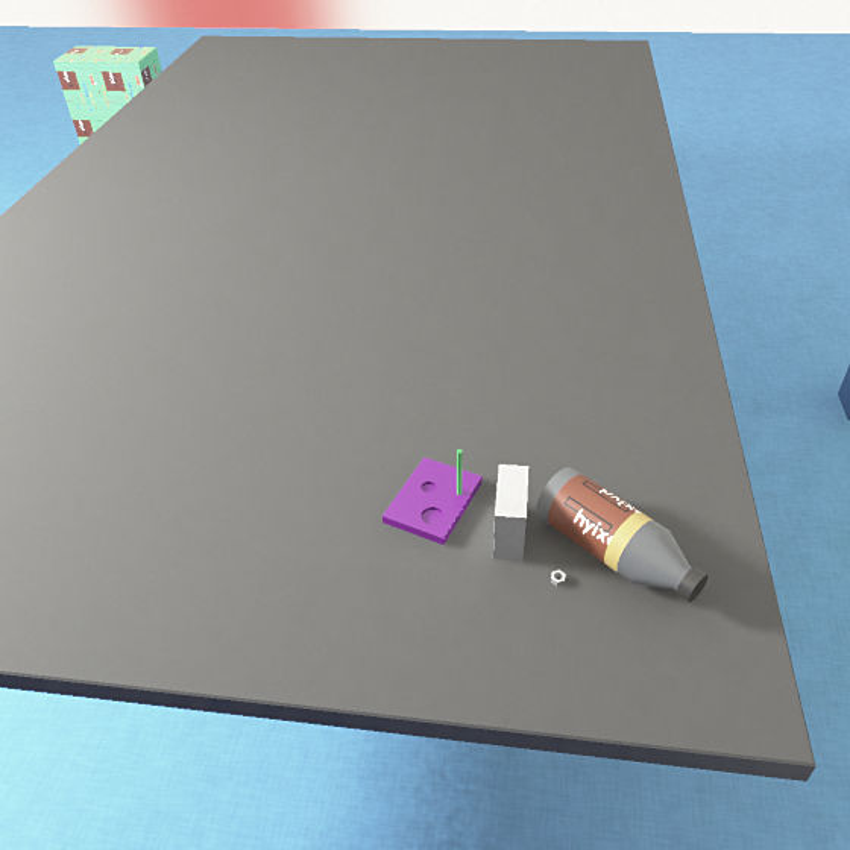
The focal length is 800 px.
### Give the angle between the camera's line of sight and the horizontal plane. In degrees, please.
42 degrees

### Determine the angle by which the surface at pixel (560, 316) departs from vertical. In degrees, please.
90 degrees

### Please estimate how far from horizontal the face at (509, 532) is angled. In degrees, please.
90 degrees

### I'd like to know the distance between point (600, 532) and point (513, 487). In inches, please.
4 inches

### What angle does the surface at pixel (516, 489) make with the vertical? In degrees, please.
90 degrees

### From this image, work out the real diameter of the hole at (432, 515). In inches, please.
1 inch

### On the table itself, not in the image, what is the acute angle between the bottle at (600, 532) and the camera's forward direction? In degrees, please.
41 degrees

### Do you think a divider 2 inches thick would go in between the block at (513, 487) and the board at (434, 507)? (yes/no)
No

